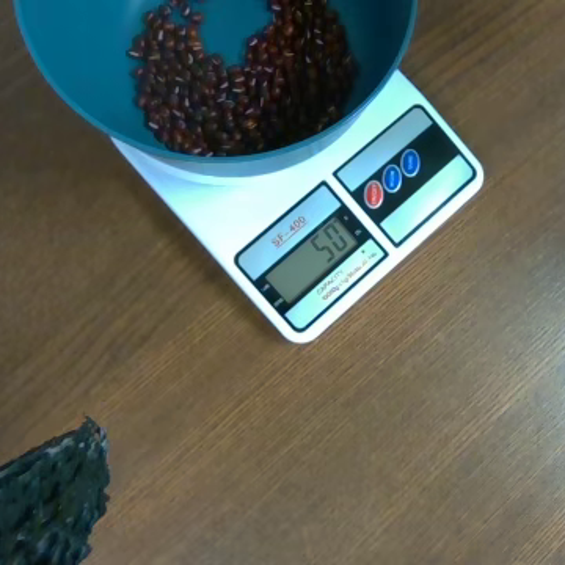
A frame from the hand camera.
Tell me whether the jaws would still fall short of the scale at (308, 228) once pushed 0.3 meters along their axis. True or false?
False
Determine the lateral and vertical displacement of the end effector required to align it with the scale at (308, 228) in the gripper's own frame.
2.4 centimeters left; 2.6 centimeters down
